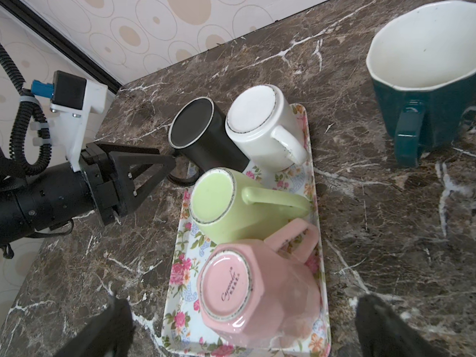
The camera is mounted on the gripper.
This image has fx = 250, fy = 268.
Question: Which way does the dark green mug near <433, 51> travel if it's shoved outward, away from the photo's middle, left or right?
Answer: Right.

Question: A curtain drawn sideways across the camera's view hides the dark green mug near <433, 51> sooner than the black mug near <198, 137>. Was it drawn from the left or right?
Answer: Right.

